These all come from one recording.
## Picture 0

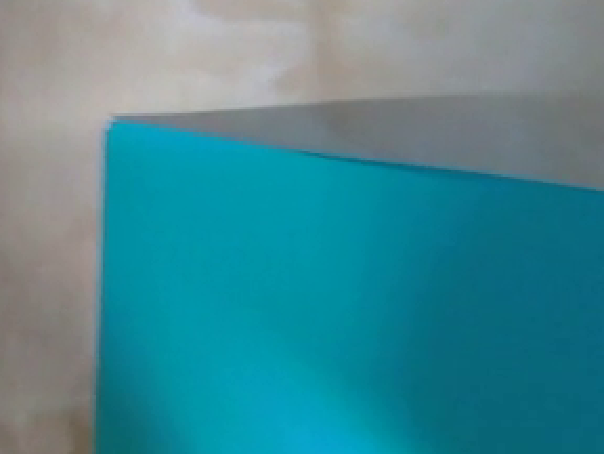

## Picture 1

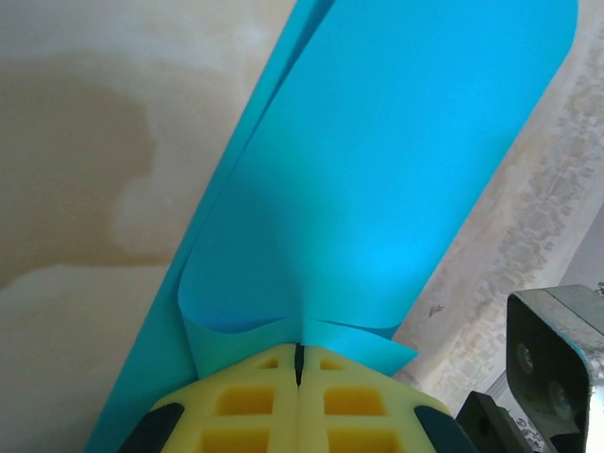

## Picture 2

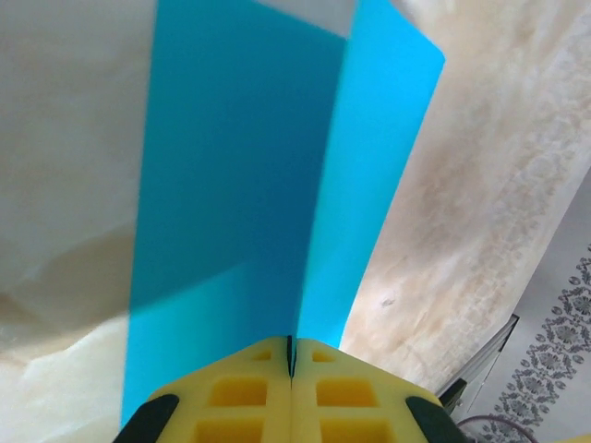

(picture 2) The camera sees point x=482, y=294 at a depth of 14.2 inches.
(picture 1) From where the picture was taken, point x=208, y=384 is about 2.8 inches away.
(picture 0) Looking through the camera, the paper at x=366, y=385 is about 4.6 inches away.
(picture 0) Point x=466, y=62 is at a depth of 4.3 inches.
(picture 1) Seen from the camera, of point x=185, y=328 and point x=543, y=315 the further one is point x=543, y=315.
